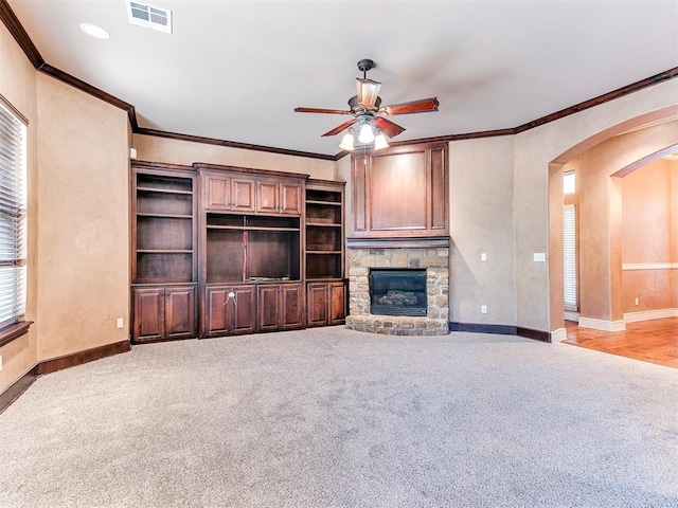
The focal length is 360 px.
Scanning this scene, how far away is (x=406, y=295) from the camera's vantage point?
572cm

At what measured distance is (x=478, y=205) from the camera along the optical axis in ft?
17.5

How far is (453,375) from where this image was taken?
3482 mm

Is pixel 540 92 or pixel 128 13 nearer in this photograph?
pixel 128 13

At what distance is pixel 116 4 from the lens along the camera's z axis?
260 cm

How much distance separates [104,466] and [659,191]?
8830mm

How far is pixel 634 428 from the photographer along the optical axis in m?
2.43

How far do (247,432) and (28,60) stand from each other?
373 cm

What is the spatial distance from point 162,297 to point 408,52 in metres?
4.18

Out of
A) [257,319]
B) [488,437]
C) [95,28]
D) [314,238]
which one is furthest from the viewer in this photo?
[314,238]

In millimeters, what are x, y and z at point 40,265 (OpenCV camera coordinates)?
(-2892, 108, 3463)

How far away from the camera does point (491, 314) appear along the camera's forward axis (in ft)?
17.4

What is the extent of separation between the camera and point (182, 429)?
2.40 metres

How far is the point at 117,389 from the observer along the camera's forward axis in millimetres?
3107

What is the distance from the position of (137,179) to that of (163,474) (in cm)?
426

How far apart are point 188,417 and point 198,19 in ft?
9.84

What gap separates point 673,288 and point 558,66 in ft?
19.2

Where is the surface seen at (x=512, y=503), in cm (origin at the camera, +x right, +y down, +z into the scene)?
(82, 117, 168)

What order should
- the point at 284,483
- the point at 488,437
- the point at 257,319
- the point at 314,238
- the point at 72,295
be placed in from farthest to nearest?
the point at 314,238 → the point at 257,319 → the point at 72,295 → the point at 488,437 → the point at 284,483

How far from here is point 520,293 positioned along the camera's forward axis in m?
5.12

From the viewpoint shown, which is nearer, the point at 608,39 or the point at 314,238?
the point at 608,39

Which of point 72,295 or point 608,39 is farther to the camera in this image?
point 72,295

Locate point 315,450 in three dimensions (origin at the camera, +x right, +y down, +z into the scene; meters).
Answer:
(-0.14, 1.17, 2.13)
